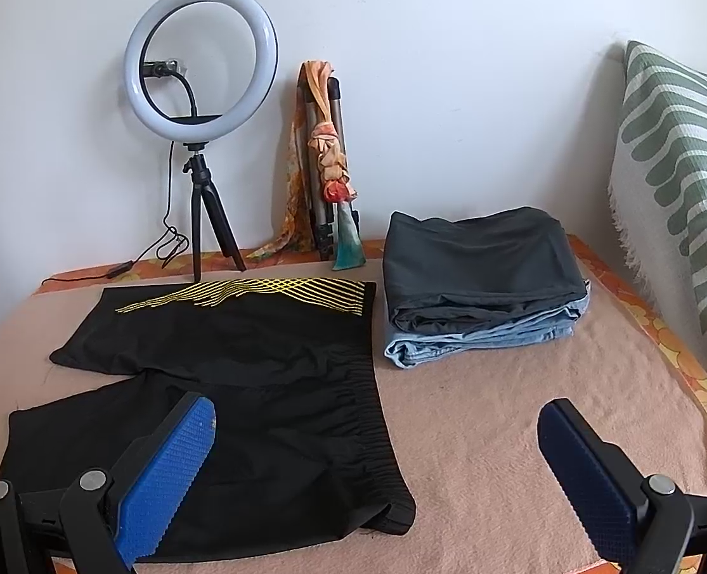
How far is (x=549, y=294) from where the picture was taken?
0.370 metres

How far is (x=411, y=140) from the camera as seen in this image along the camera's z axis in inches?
22.66

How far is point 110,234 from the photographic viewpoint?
63.4 centimetres

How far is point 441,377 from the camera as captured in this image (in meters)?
0.401

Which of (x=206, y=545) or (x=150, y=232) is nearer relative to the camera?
(x=206, y=545)

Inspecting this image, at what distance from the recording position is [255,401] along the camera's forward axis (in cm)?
37.1

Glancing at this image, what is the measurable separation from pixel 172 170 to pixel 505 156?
0.552 m

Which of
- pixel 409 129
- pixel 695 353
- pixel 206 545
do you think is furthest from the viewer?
pixel 409 129

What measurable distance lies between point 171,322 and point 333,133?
0.327 metres

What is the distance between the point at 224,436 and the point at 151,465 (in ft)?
0.950

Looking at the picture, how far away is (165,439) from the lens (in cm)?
8.1

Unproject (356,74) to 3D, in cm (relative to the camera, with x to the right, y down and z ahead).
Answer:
(0.2, -31.0, 51.1)

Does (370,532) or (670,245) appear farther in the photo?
(670,245)

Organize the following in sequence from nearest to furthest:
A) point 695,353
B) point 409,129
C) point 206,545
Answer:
1. point 206,545
2. point 695,353
3. point 409,129

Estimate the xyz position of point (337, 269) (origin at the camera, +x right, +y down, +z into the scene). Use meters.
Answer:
(-0.023, -0.026, 0.579)

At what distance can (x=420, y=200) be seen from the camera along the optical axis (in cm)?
62.7

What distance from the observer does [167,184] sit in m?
0.597

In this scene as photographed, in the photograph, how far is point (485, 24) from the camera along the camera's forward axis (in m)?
0.466

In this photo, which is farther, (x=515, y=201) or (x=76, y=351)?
(x=515, y=201)

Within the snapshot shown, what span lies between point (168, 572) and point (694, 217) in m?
0.694

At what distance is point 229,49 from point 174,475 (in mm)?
565

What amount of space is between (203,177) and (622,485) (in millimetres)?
567

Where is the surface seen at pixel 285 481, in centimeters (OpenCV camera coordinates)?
(-5.8, 16.1, 29.3)
